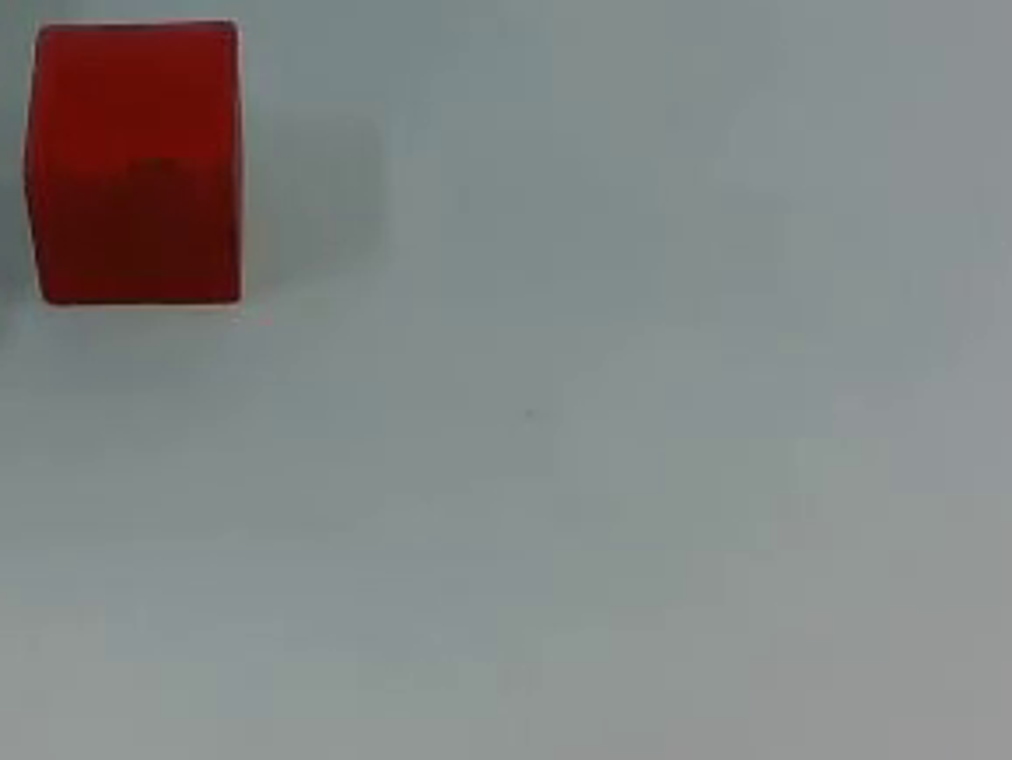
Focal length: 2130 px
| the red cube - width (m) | 0.049 |
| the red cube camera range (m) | 0.493 |
